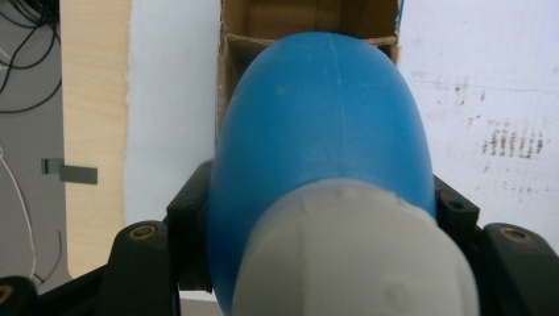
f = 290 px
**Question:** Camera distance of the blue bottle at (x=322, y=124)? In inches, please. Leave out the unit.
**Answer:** 3.1

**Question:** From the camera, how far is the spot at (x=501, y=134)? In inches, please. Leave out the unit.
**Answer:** 13.2

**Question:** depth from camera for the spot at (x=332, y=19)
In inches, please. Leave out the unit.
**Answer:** 12.1

